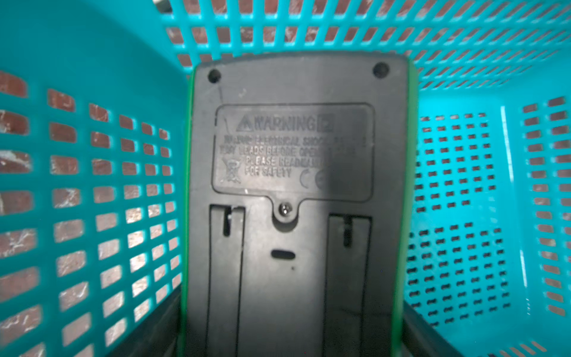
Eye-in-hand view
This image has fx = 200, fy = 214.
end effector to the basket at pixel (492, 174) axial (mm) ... 101
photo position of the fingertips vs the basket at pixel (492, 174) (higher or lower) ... lower
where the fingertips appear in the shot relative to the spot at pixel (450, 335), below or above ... above
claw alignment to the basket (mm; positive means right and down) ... +190, -8
